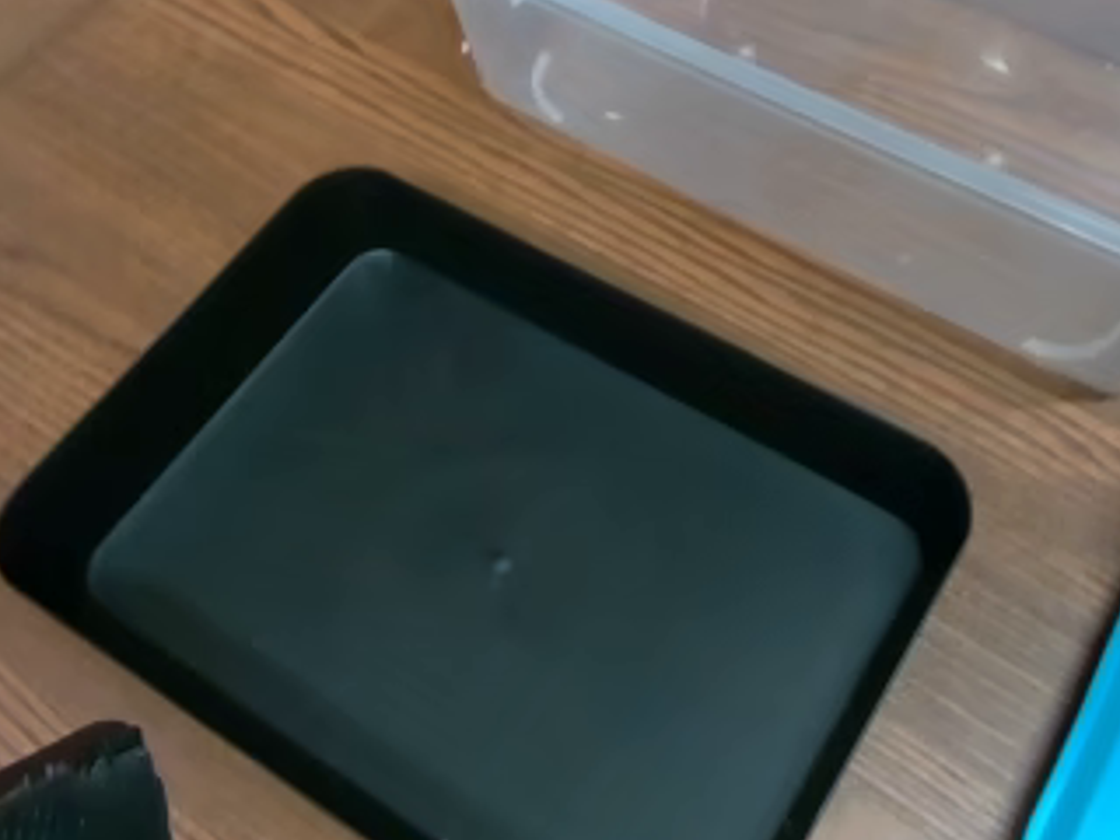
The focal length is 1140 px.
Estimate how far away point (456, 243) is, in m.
0.432
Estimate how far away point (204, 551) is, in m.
0.396
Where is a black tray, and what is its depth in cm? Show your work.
Pixel: (516, 558)
Edges: (121, 380), (841, 764)
Span in pixels = sqrt((841 - 121)**2 + (764 - 380)**2) = 816 px
Real span ~ 27.1 cm
Depth = focal length * real span / span in pixels = 1140 * 27.1 / 816 = 37.9 cm
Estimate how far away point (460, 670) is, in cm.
37.2
